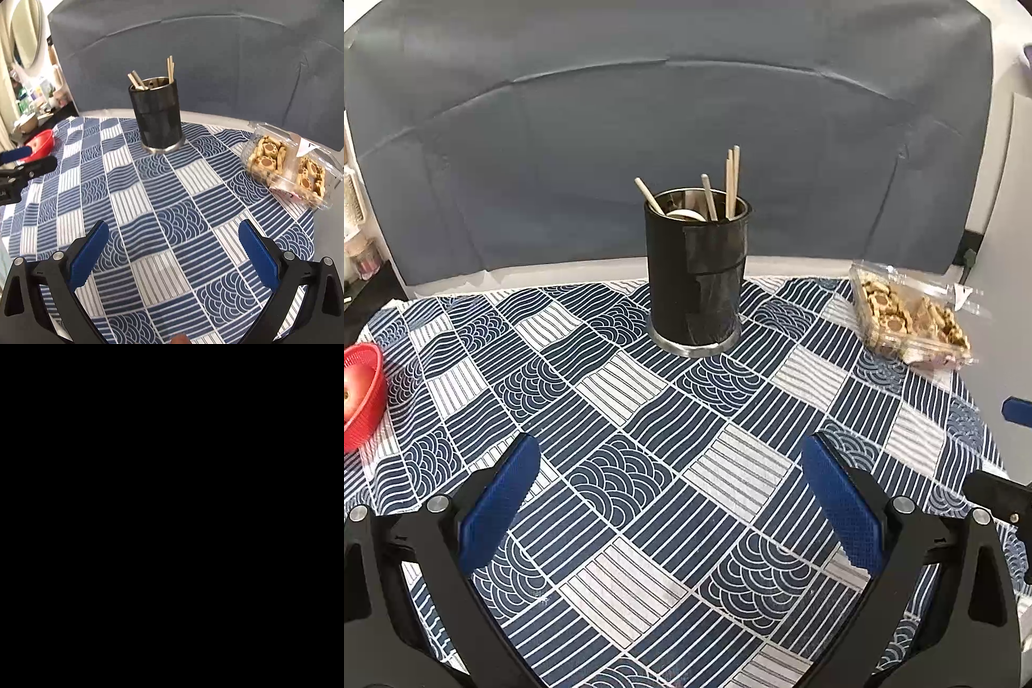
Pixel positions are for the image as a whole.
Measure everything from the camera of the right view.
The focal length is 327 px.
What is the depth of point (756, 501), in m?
0.249
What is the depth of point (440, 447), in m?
0.277
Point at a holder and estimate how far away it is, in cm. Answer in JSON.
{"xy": [695, 275], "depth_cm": 30.0}
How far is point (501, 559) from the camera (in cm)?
20.6
